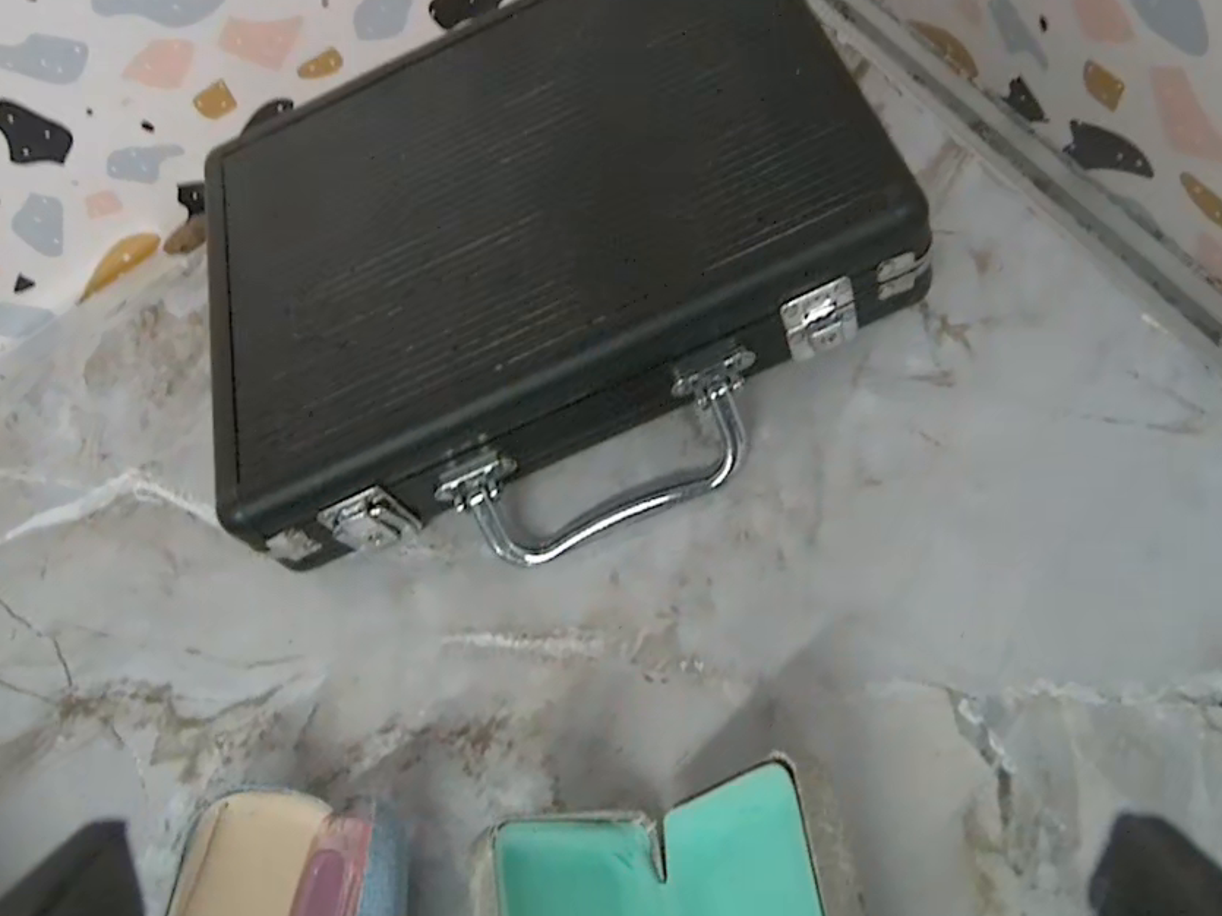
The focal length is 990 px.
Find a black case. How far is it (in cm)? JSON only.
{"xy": [553, 211], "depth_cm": 40.9}
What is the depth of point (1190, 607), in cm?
32.8
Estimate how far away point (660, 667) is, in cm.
36.9
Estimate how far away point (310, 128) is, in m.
0.48
